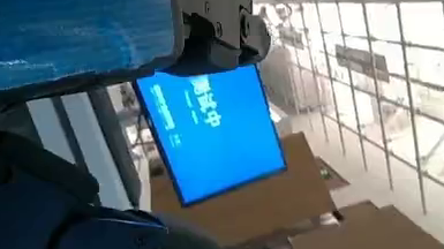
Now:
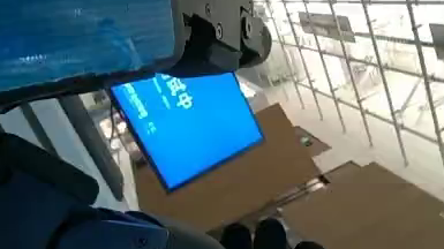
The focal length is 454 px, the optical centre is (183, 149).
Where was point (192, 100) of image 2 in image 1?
[220, 119]
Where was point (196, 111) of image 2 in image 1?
[223, 129]
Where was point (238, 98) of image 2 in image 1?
[266, 123]
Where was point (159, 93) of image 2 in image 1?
[189, 108]
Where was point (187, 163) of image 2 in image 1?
[206, 180]
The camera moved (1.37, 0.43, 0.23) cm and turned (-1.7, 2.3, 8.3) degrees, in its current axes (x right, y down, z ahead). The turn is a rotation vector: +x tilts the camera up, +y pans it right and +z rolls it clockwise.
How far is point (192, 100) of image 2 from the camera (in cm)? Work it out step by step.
In image 1: (220, 119)
Lens distortion: small
With the camera's turn undone = (220, 119) rotated by (1.7, -2.3, -8.3) degrees = (196, 102)
Parallax in x = 196 − 192 = 4 px, too small to triangulate
Depth ≈ 131.7 cm
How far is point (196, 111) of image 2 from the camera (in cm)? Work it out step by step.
In image 1: (223, 129)
Lens distortion: small
With the camera's turn undone = (223, 129) rotated by (1.7, -2.3, -8.3) degrees = (201, 111)
Parallax in x = 201 − 196 = 5 px, too small to triangulate
Depth ≈ 132.6 cm
